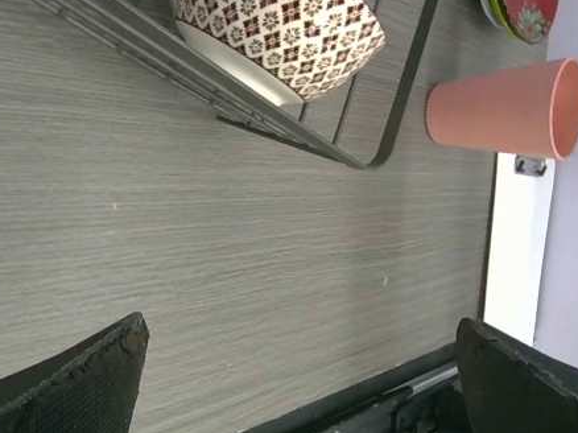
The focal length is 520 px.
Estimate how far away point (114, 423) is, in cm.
12.1
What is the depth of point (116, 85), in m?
0.284
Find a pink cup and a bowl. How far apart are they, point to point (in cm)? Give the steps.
Pink cup: at (523, 110), depth: about 43.8 cm
Bowl: at (261, 8), depth: about 21.7 cm
Difference in the image plane: about 19.9 cm
Depth difference = 43.8 - 21.7 = 22.1 cm
Total distance = sqrt(difference in the image plane^2 + depth difference^2) = sqrt(19.9^2 + 22.1^2) = 29.7 cm
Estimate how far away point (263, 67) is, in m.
0.236
